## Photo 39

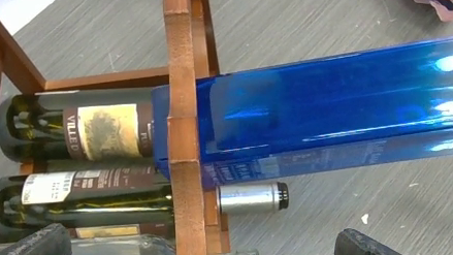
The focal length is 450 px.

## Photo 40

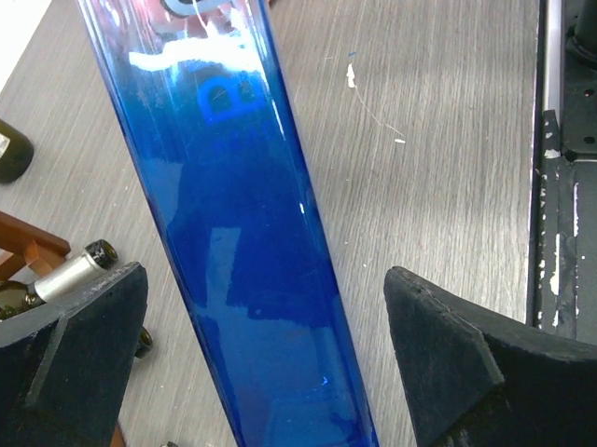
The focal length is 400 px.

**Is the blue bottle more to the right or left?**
left

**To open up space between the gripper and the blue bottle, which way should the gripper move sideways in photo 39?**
left

